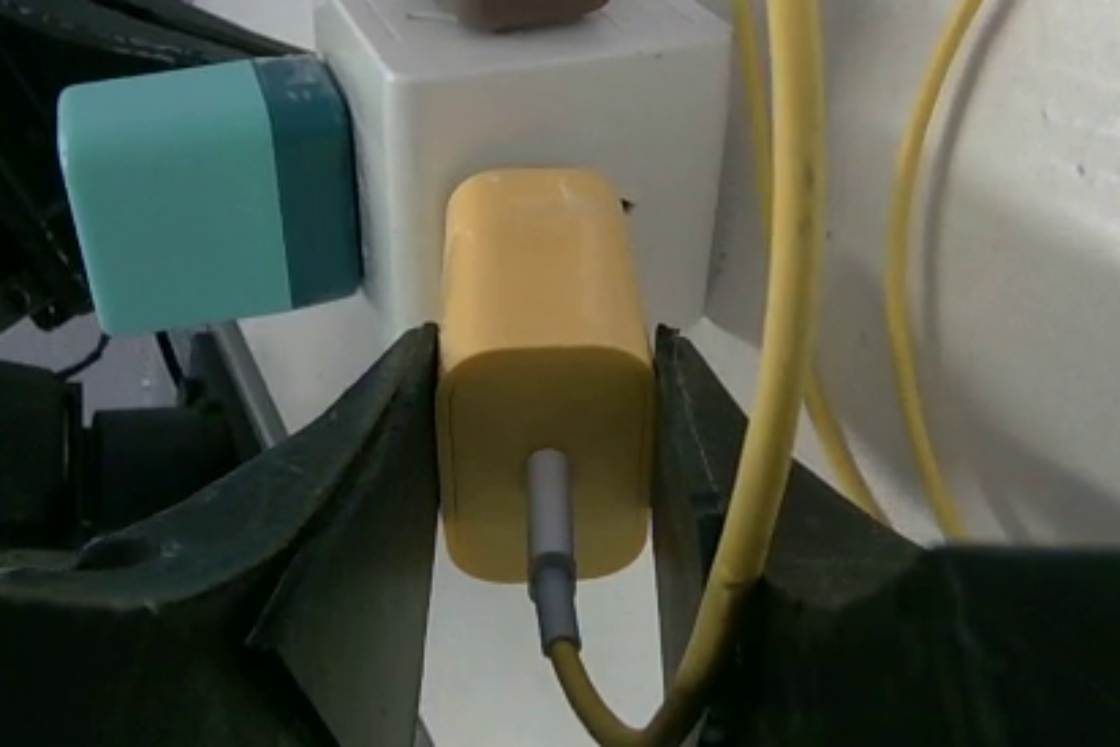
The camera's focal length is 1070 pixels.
| closer to camera (the teal plug near (x=205, y=175) vs the yellow plug near (x=545, y=346)) | yellow plug |
| required jaw opening for the teal plug near (x=205, y=175) (cm) | 4.5 |
| est. distance the white cube near (x=615, y=93) to the teal plug near (x=205, y=175) (cm) | 6.9 |
